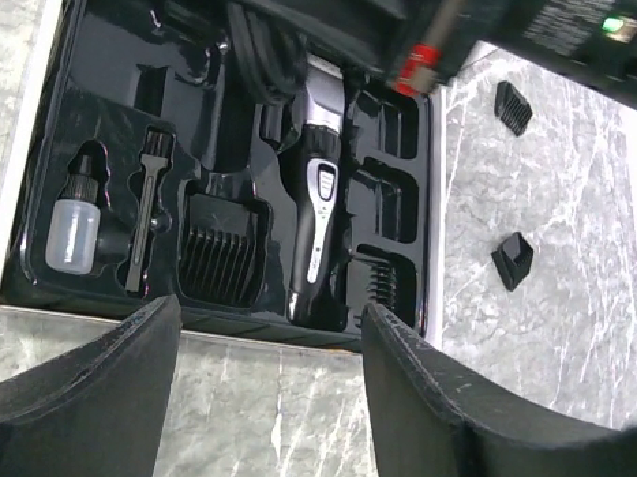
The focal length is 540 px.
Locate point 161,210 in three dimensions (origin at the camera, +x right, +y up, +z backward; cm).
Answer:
(-7.6, 1.3, -25.4)

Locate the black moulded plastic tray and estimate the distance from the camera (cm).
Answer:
(104, 82), 28.4 cm

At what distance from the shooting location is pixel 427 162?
39.1 centimetres

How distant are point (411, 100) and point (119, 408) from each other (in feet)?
1.133

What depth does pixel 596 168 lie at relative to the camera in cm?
70.5

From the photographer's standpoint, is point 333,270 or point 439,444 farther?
point 333,270

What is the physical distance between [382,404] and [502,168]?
1.601 ft

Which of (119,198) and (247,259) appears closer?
(119,198)

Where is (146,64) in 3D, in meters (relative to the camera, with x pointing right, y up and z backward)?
(-0.098, 0.099, -0.300)

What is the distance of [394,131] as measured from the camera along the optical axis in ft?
1.295

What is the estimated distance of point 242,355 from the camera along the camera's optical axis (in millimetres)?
332

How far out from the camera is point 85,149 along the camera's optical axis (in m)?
0.237

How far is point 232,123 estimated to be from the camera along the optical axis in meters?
0.305

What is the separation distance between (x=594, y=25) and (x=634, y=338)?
643 millimetres

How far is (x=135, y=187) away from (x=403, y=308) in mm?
196

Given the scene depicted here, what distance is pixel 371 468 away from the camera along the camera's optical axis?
1.264 feet

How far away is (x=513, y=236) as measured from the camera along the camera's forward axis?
53.9cm

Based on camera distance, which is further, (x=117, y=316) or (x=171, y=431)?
(x=171, y=431)
